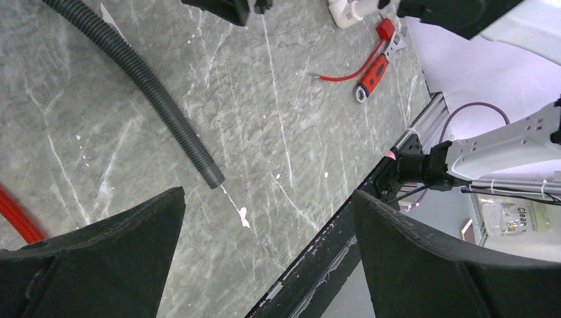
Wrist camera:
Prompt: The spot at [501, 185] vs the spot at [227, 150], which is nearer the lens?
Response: The spot at [227, 150]

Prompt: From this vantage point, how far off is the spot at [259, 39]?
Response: About 43.1 centimeters

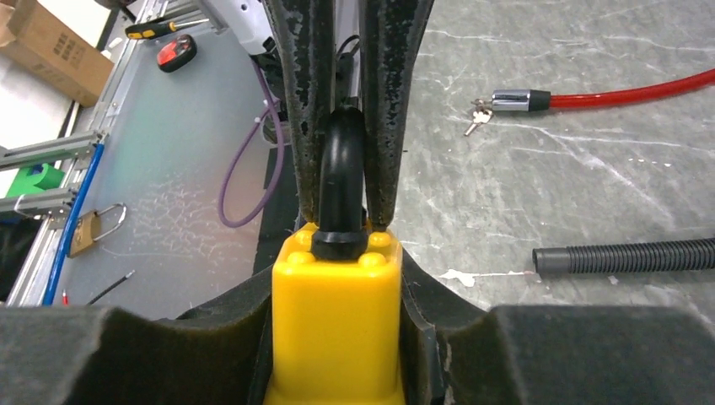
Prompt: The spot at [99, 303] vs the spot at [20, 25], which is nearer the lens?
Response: The spot at [99, 303]

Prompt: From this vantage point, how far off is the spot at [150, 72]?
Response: About 73.4 centimeters

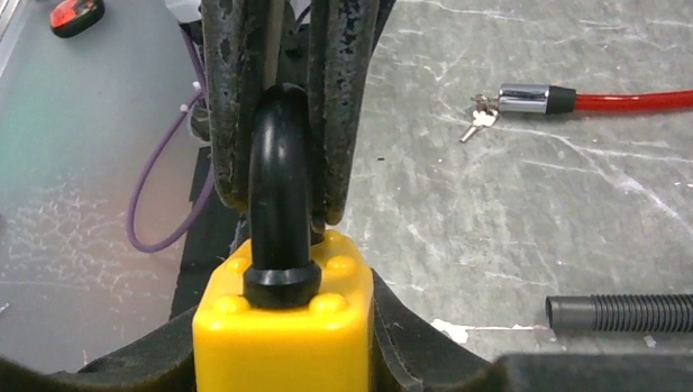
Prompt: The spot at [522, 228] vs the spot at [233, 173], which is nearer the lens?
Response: The spot at [233, 173]

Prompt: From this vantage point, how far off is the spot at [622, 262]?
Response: About 36.1 centimeters

